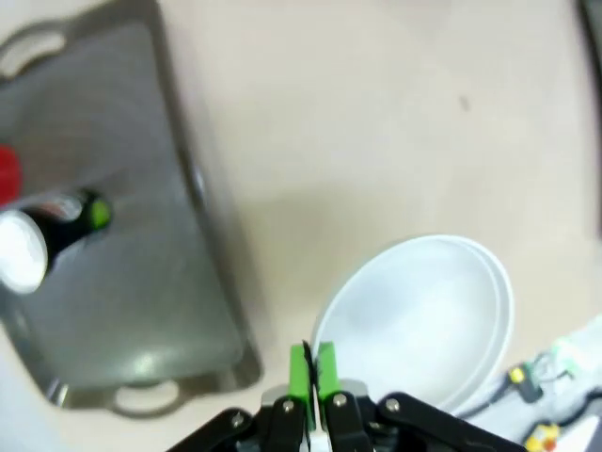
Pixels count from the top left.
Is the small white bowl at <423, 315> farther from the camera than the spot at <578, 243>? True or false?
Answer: False
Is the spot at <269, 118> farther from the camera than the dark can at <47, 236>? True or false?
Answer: True
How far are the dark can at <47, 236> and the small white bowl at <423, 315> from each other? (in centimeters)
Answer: 22.2 cm
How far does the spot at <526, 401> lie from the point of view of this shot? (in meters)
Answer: 0.594 m
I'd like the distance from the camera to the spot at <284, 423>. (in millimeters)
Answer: 87 mm
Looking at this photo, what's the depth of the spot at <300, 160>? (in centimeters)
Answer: 29.8 cm
